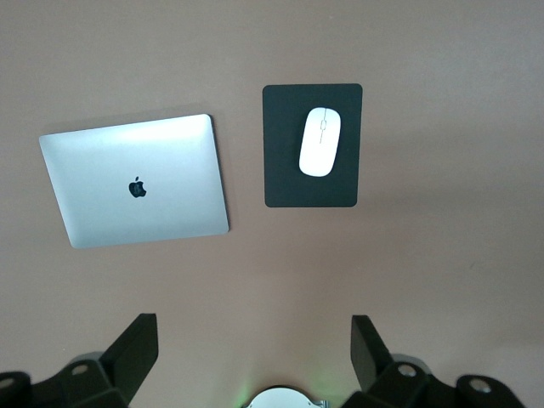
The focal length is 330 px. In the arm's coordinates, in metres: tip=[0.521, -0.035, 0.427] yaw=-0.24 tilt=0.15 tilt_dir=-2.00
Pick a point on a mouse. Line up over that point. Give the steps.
Mouse: at (321, 129)
Spot straight below the gripper: (275, 185)
Offset right in the image ≈ 0.077 m
Offset up in the image ≈ 0.095 m
Image right, in the arm's axes = (cos(yaw), sin(yaw)) = (cos(-0.24), sin(-0.24)) = (0.971, -0.238)
Image up, in the arm's axes = (-sin(yaw), cos(yaw)) = (0.238, 0.971)
Move = offset right × image right + offset up × image up = 0.077 × (0.971, -0.238) + 0.095 × (0.238, 0.971) = (0.097, 0.074) m
New position = tip + move = (0.521, -0.035) + (0.097, 0.074) = (0.618, 0.039) m
Distance to move = √(0.097² + 0.074²) = 0.122 m
Lined up already (within 0.02 m)? 0.122 ≥ 0.02, so no
